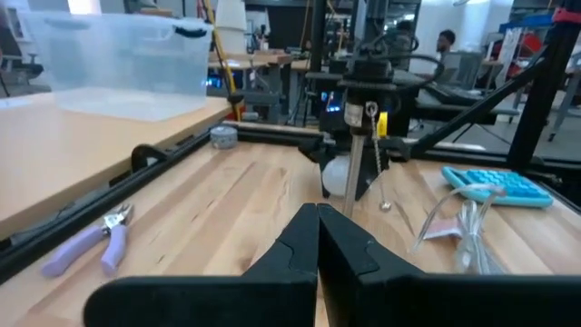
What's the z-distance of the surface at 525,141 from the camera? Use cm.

I'd estimate 55.9 centimetres.

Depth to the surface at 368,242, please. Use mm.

72 millimetres from the camera.

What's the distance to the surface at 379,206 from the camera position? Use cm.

Maybe 39.7 centimetres.

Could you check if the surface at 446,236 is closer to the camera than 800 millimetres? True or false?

true

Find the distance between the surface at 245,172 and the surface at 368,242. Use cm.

Around 42.7 centimetres, point to point.

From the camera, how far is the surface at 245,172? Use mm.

I'd say 487 millimetres.

